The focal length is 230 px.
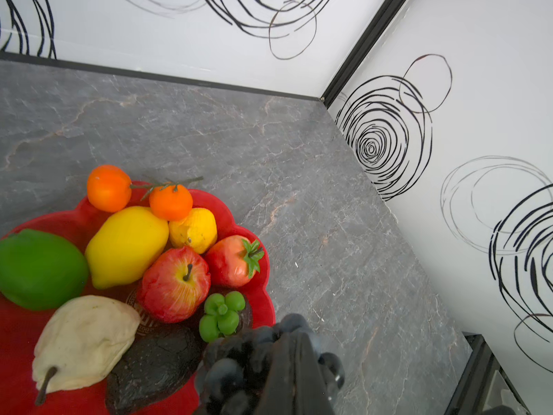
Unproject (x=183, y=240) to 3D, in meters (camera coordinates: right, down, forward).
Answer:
(-0.104, 0.035, 0.271)

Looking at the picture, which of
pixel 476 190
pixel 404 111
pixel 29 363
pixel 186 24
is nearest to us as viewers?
pixel 29 363

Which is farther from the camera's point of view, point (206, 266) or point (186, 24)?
point (186, 24)

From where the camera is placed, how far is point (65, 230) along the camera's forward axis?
0.795 feet

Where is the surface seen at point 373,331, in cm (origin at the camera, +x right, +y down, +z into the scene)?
(17.1, 20.3, 38.8)

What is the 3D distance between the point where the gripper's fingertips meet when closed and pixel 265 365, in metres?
0.02

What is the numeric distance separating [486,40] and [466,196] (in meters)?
0.29

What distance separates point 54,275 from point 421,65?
719mm

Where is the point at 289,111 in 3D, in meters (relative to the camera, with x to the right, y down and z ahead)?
(0.035, -0.226, 0.591)

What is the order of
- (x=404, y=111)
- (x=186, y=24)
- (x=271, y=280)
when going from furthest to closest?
1. (x=404, y=111)
2. (x=186, y=24)
3. (x=271, y=280)

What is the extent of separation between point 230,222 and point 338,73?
587mm

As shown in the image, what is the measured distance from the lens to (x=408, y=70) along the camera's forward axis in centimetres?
55.3

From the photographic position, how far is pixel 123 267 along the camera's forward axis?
0.24 metres

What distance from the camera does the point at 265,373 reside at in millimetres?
99

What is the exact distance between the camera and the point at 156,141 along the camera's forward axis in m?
0.38

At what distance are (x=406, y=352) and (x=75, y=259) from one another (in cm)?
49.5

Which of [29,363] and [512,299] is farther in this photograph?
[512,299]

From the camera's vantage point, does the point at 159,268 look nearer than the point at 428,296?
Yes

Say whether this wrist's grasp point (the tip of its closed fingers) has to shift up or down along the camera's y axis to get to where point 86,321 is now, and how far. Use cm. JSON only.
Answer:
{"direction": "down", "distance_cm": 3.2}

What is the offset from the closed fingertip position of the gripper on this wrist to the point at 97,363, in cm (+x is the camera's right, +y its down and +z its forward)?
(-14.4, 6.1, 9.7)

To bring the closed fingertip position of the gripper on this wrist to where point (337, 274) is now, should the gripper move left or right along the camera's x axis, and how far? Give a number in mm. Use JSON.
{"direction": "right", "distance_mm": 105}

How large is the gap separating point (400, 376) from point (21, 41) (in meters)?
0.76

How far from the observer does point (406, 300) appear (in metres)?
0.46

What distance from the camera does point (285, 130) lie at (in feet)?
1.79

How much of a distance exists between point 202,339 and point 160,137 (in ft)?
0.97

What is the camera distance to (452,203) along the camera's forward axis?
517 mm

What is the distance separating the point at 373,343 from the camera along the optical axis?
377 millimetres
